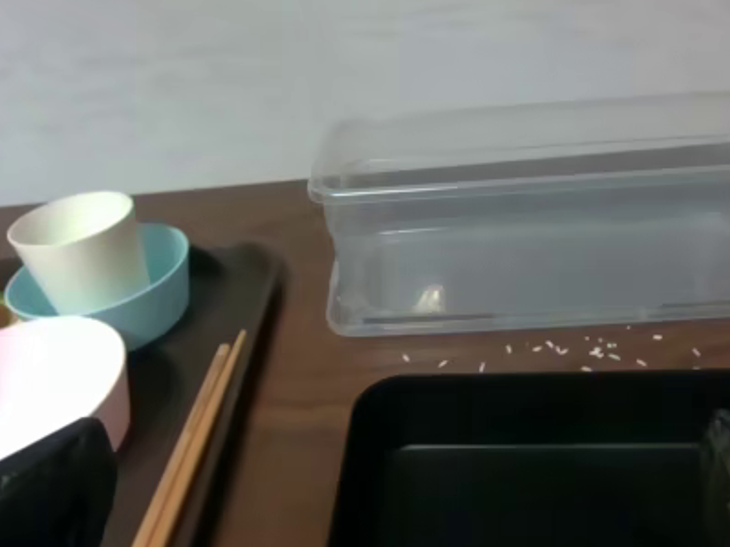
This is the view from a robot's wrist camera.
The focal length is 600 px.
<question>depth from camera for the spot at pixel column 158, row 227
1) 32.3 inches
2) 17.6 inches
3) 9.6 inches</question>
<answer>2</answer>
<question>When you look at this picture and think about how far things are from the camera, which would you say is nearer, the spot at pixel column 172, row 30 or the spot at pixel column 141, row 432?
1) the spot at pixel column 172, row 30
2) the spot at pixel column 141, row 432</question>
<answer>2</answer>
<question>How far is the spot at pixel column 630, row 364 from me, looking through this camera?
1) 13.4 inches
2) 20.3 inches
3) 30.7 inches
4) 46.4 inches</question>
<answer>1</answer>
